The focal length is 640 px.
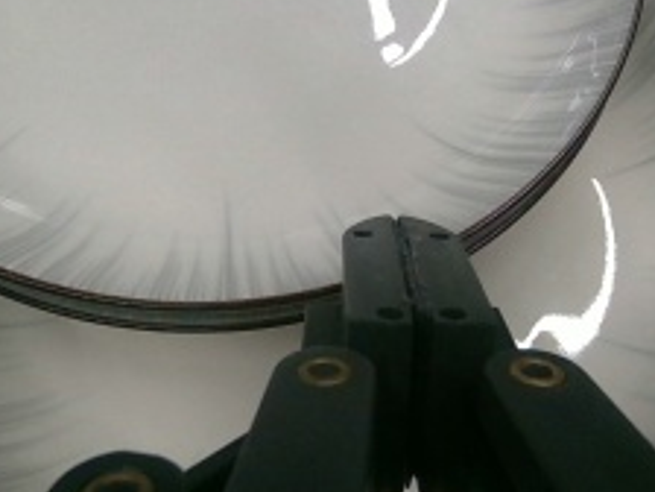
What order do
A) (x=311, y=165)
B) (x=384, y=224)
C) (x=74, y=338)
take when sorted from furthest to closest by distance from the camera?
(x=311, y=165) → (x=74, y=338) → (x=384, y=224)

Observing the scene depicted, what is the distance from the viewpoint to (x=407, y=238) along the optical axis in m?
0.100

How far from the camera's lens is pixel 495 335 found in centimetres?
7.7

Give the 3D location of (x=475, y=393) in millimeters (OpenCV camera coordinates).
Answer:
(18, 18, 76)

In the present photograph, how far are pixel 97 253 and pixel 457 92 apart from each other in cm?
9.5

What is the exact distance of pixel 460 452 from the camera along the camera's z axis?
78mm

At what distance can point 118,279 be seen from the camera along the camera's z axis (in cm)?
12.6

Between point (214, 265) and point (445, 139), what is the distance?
6.4cm

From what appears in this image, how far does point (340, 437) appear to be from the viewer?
2.39 inches

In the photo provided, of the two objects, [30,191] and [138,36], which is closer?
[30,191]

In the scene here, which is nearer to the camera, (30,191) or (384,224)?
(384,224)

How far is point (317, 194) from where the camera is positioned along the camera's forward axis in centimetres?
15.0

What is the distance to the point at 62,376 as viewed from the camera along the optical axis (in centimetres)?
12.6

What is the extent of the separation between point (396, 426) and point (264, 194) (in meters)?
0.081

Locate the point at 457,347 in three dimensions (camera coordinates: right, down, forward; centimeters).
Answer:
(1.6, 1.2, 7.5)

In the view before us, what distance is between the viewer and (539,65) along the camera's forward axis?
0.495 ft

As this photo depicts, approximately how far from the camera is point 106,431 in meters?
0.122

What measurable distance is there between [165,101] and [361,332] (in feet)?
0.339

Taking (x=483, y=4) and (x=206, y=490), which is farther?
(x=483, y=4)

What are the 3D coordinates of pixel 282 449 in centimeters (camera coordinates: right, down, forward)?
(-0.4, 1.9, 5.9)

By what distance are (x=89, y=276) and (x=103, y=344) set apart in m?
0.018

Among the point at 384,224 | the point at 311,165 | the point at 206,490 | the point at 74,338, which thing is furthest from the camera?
the point at 311,165

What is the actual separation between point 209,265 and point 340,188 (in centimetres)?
3.7
